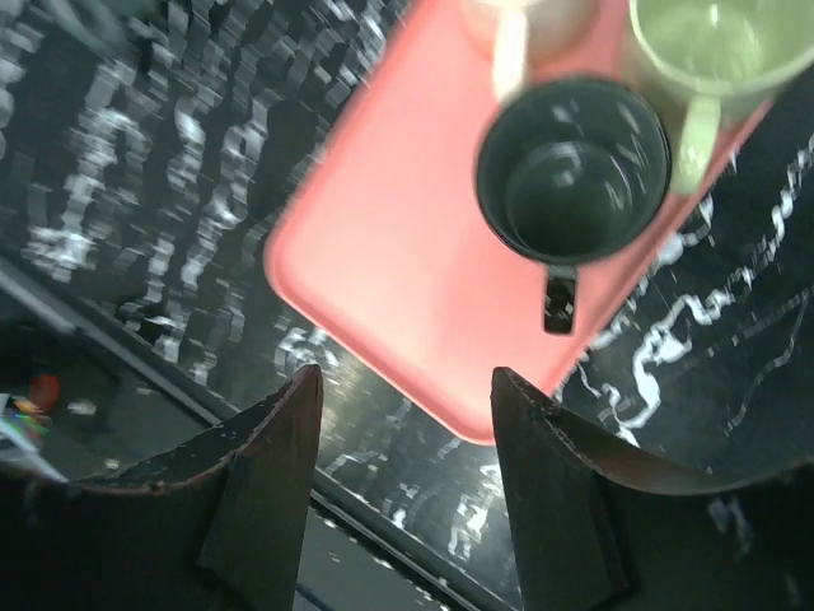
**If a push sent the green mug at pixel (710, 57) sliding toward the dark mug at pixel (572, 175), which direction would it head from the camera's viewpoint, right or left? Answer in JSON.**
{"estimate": "left"}

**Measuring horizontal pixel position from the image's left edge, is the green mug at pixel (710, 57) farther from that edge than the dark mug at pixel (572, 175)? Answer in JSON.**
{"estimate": "yes"}

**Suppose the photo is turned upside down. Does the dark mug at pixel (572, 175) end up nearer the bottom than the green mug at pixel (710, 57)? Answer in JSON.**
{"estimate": "no"}

